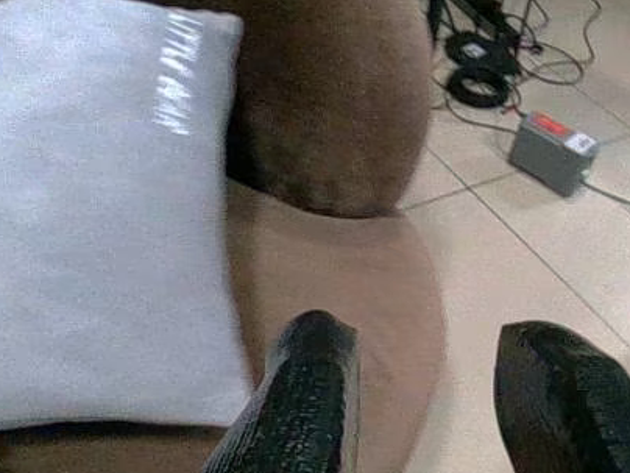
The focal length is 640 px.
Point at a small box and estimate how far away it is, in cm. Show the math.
Pixel: (555, 155)
Edge pixels: (516, 136), (586, 171)
Apparent span = √((586 - 516)² + (171 - 136)²) = 78 px
Actual span ≈ 17.4 cm
Distance = focal length × actual span / apparent span = 640 × 17.4 / 78 = 142.8 cm
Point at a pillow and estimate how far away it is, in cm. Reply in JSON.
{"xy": [53, 272], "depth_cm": 34.9}
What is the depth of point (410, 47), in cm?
58.4
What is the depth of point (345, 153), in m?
0.598
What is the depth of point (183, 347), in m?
0.368
